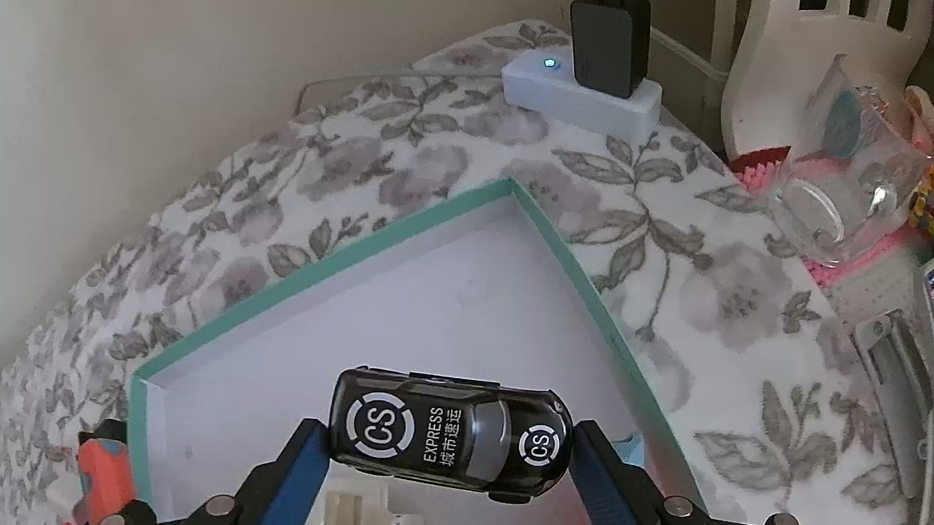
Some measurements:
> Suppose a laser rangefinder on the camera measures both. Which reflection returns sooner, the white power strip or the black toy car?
the black toy car
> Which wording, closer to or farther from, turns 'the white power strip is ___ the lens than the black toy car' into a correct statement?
farther from
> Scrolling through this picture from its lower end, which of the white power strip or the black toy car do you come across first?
the black toy car
